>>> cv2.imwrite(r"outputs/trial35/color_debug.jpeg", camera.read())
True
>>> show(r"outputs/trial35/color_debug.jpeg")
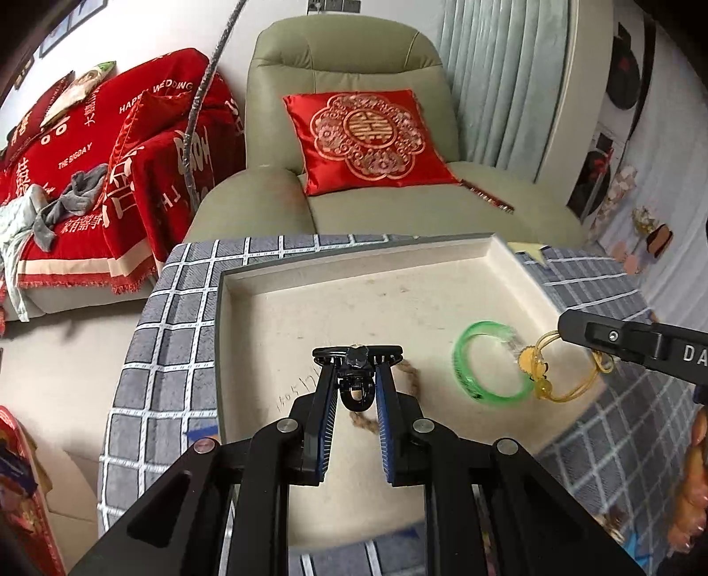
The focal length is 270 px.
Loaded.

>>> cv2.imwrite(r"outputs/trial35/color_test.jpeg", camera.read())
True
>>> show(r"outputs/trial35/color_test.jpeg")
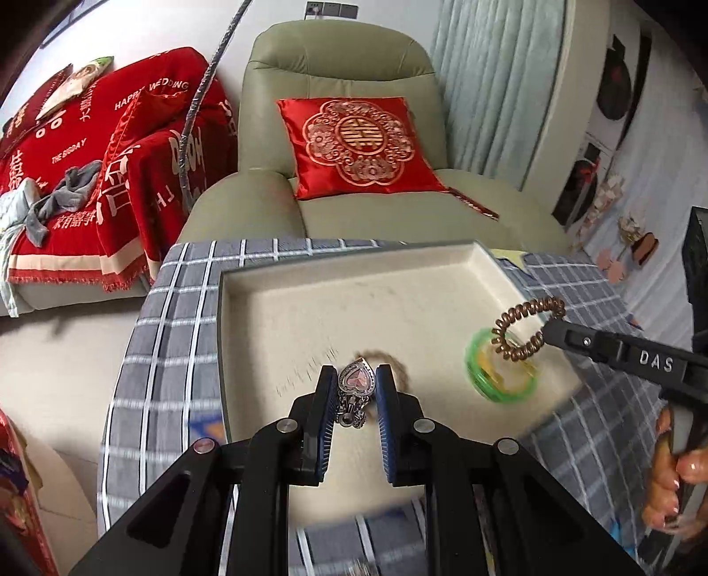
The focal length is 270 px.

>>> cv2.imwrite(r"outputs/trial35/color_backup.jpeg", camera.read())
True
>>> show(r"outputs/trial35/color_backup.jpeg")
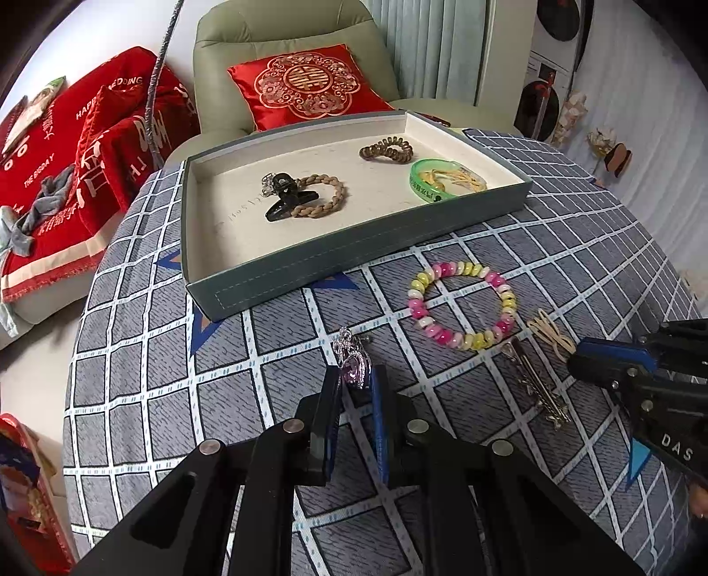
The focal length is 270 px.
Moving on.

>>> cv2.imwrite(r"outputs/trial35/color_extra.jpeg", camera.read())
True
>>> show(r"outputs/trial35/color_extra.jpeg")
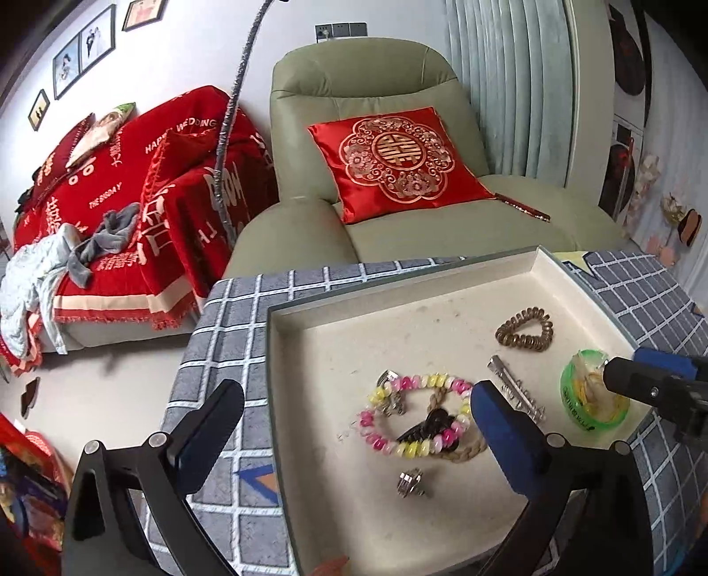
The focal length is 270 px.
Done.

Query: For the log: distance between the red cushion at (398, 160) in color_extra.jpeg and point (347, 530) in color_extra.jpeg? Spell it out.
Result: Seventy-two centimetres.
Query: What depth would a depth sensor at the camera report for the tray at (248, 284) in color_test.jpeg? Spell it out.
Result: Twenty-four centimetres.
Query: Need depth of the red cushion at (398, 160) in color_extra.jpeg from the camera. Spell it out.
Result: Sixty-three centimetres.
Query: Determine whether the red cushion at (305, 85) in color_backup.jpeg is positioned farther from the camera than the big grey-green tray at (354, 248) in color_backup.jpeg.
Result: Yes.
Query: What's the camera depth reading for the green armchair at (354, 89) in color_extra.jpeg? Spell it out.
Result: Seventy-two centimetres.
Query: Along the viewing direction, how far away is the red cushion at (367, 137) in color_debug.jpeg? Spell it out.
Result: Sixty-one centimetres.
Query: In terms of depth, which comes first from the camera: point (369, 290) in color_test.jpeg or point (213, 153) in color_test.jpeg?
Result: Point (369, 290) in color_test.jpeg.
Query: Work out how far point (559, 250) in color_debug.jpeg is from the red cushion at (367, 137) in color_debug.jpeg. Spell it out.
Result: Fifty-two centimetres.
